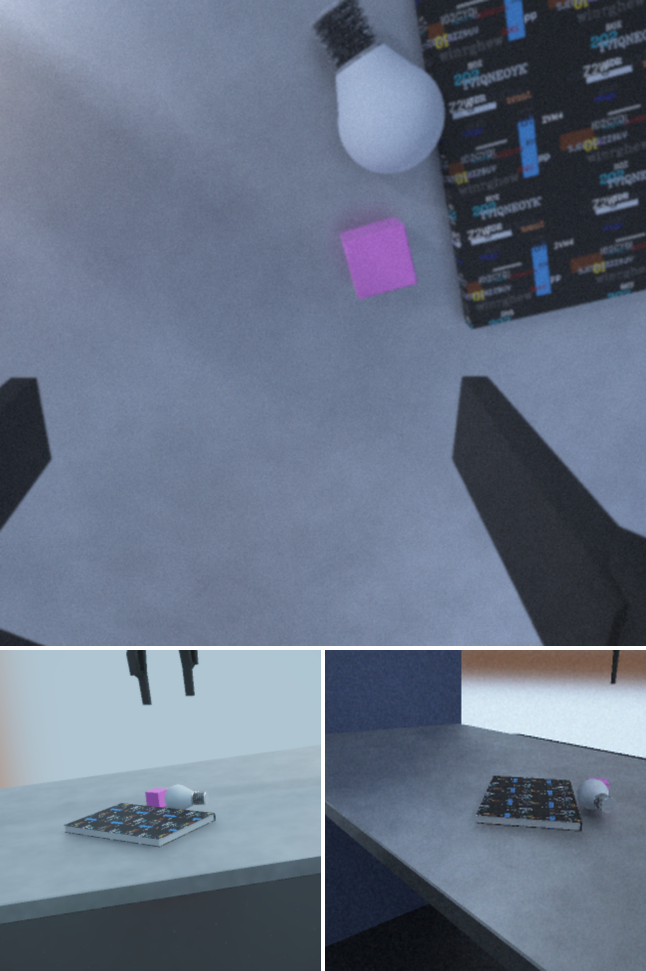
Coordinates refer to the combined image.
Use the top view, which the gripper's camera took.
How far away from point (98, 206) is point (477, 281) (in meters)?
0.221

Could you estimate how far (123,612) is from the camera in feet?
1.321

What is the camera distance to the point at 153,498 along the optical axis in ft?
1.217

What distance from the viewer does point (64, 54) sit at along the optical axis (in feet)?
0.925

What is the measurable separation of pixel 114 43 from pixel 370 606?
407 mm

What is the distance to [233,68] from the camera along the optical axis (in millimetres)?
288

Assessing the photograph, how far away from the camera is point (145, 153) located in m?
0.299

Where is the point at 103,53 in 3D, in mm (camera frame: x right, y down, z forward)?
(-115, -142, 283)

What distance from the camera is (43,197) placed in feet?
0.998

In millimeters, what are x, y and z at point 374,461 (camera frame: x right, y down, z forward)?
(34, 94, 368)

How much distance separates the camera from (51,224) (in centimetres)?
30.9

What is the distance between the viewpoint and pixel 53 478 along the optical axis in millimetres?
363

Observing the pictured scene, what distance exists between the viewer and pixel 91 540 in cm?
38.1

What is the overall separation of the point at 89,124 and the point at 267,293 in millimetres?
136

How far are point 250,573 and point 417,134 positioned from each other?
319mm

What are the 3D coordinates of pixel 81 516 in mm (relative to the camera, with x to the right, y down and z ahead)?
(-171, 137, 374)
